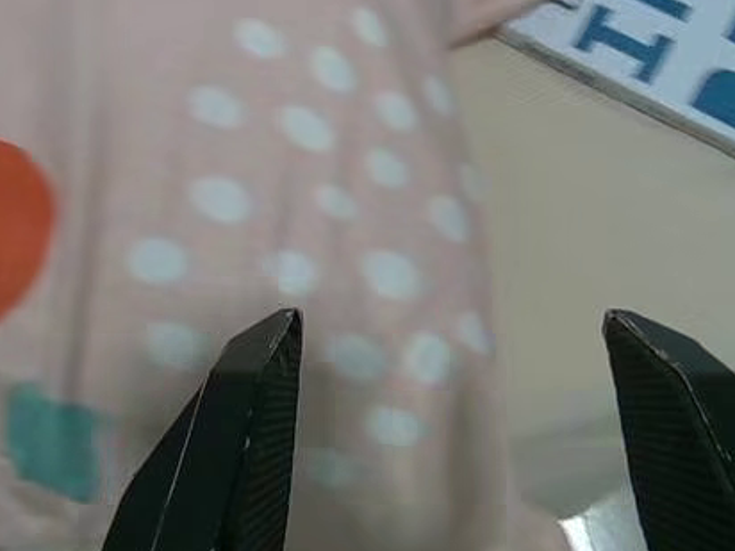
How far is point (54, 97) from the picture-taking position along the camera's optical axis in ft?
0.613

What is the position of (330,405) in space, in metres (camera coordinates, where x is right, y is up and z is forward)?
(-0.010, -0.034, 0.192)

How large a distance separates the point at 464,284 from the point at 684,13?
197mm

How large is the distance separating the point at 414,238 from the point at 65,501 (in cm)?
12.0

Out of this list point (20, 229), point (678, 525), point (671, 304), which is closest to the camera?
point (678, 525)

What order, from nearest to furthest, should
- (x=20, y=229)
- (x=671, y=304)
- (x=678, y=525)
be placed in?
1. (x=678, y=525)
2. (x=20, y=229)
3. (x=671, y=304)

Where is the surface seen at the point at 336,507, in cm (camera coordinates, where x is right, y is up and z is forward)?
(-0.9, -6.4, 20.0)

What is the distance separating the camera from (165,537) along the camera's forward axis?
0.236 ft

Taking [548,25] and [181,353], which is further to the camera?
[548,25]

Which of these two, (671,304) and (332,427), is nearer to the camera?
(332,427)

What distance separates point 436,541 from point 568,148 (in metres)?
0.196

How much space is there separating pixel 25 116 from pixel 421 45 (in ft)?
0.401

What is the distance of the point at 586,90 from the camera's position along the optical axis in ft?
1.088

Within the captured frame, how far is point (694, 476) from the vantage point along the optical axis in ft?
0.266

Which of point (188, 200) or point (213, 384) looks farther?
point (188, 200)

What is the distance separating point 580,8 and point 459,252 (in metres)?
0.173

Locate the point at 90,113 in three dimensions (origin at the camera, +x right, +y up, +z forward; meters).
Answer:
(-0.073, 0.043, 0.187)

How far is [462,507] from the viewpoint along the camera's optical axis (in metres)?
0.211

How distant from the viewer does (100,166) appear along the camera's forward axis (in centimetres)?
18.5

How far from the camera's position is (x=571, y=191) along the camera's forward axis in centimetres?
32.3

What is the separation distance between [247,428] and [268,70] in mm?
138

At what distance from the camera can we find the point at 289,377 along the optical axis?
0.354ft

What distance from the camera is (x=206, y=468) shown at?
0.078m
